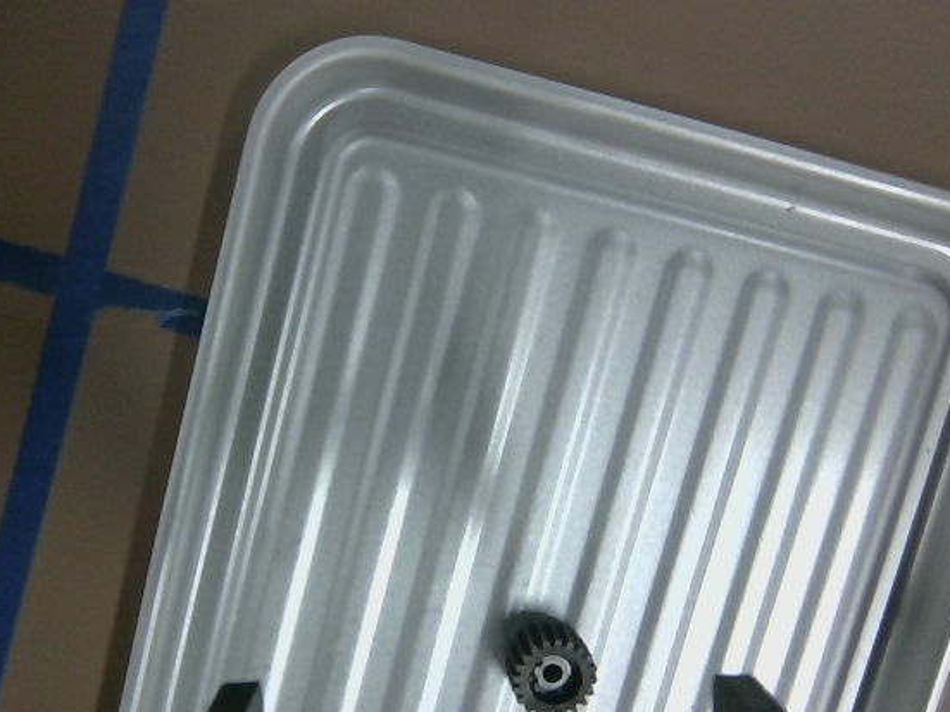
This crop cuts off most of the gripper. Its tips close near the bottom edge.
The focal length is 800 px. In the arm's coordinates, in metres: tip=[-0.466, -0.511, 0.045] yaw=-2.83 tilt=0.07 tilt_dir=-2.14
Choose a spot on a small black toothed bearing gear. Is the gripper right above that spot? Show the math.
Small black toothed bearing gear: at (549, 662)
Going straight down, the gripper lands at: (460, 627)
Error right in the picture ~ 0.021 m
Error up in the picture ~ -0.007 m
Picture right, in the arm's axes = (cos(yaw), sin(yaw)) = (cos(-2.83), sin(-2.83)) = (-0.952, -0.307)
Picture up, in the arm's axes = (-sin(yaw), cos(yaw)) = (0.307, -0.952)
Move = error right * picture right + error up * picture up = 0.021 * (-0.952, -0.307) + (-0.007) * (0.307, -0.952) = (-0.022, 0.000) m
Goal = tip + move = (-0.466, -0.511) + (-0.022, 0.000) = (-0.488, -0.511) m
Length of the move = sqrt((-0.022)**2 + 0.000**2) = 0.022 m
Lined up (within 0.02 m)? 0.022 >= 0.02, so no
